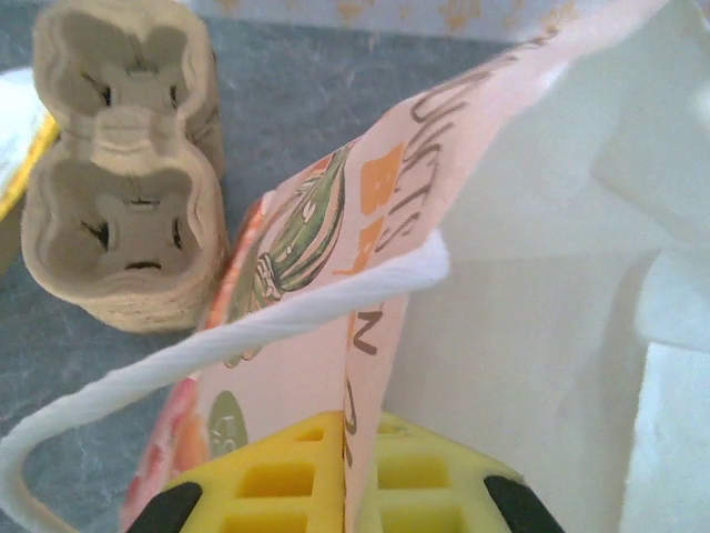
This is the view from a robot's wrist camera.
Estimate depth: the surface at (x=132, y=67).
Answer:
323 millimeters.
Range to the surface at (x=259, y=116)?
Answer:
473 millimeters.
Let me know the depth of the surface at (x=178, y=185).
Answer:
292 millimeters.
How far is the surface at (x=308, y=19) from where the picture was taken?
Answer:
532 millimeters.
How far is the surface at (x=308, y=19) to the surface at (x=132, y=67)?
Answer:
283 millimeters.
From where the camera sits, does the surface at (x=409, y=62) lie nearer than the surface at (x=164, y=237)? Return a boolean.
Answer:
False
How far from the camera would you say the surface at (x=59, y=495) is?
Answer:
317 millimeters.
From the surface at (x=178, y=185), how far is the surface at (x=164, y=237)?
Answer:
35 millimeters.
